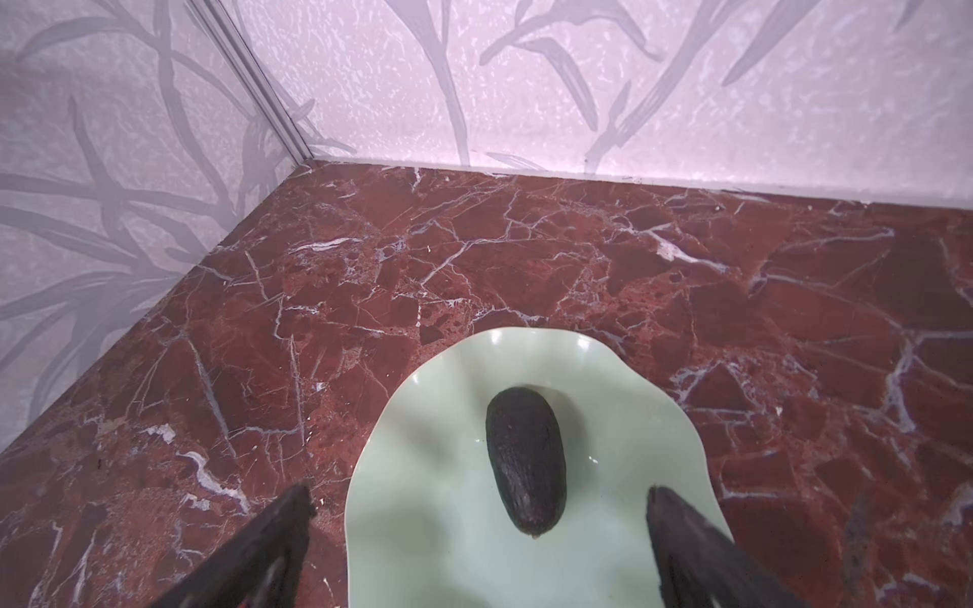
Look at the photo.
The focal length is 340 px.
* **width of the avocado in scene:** 0.049 metres
